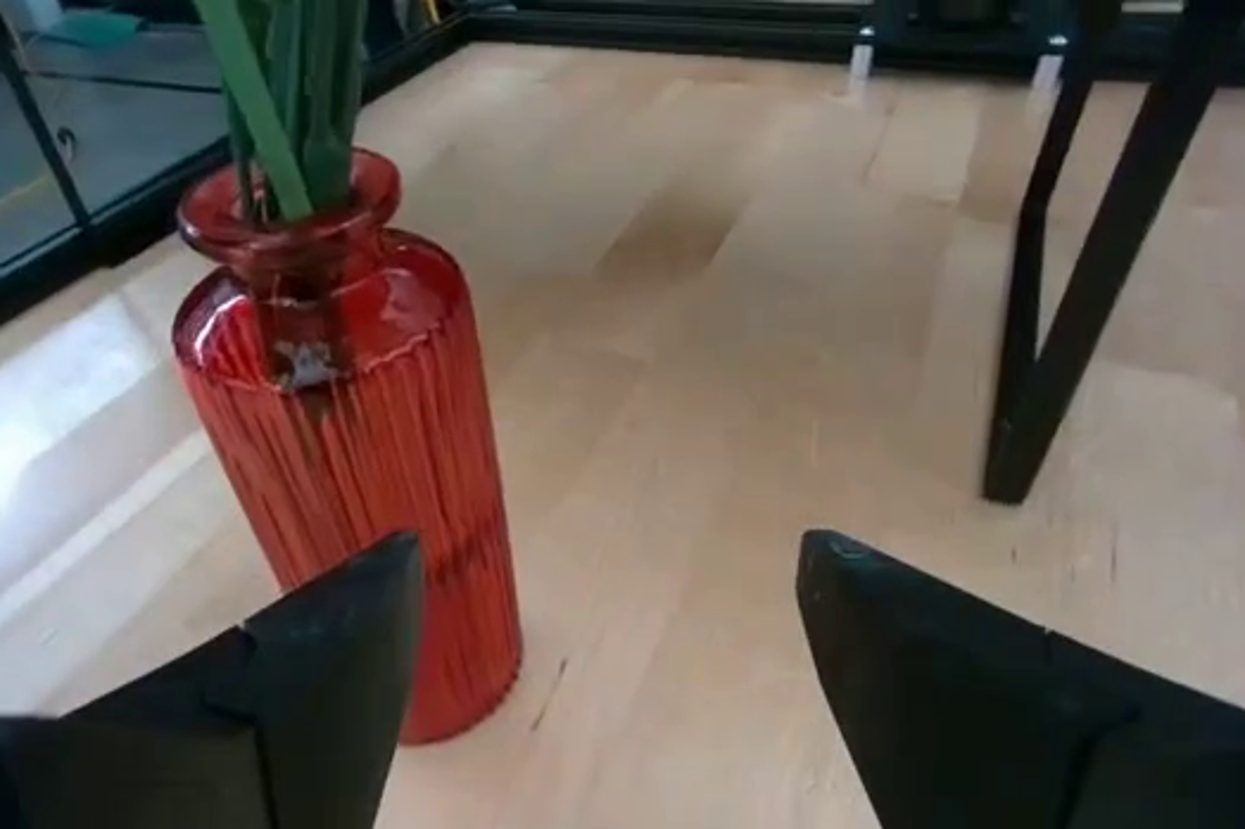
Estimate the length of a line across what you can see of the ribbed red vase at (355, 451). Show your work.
Physical span ~ 4.9 cm
Edge pixels: (226, 472), (491, 429)
Apparent span = sqrt((491 - 226)**2 + (472 - 429)**2) = 268 px
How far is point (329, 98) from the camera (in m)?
0.108
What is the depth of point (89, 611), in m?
0.229
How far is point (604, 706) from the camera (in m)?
0.193
